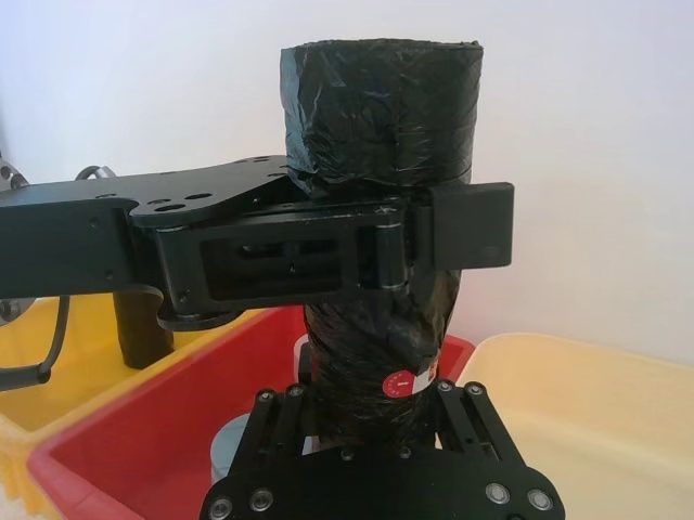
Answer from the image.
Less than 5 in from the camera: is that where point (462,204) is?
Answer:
yep
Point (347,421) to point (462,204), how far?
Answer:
I get 3.1 in.
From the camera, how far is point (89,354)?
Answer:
I'd say 16.1 in.
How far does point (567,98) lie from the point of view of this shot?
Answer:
I'd estimate 12.2 in.
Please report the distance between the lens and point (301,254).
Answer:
Its depth is about 4.1 in.
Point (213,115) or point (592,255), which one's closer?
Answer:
That's point (592,255).
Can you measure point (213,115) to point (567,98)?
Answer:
That's roughly 14.9 in.
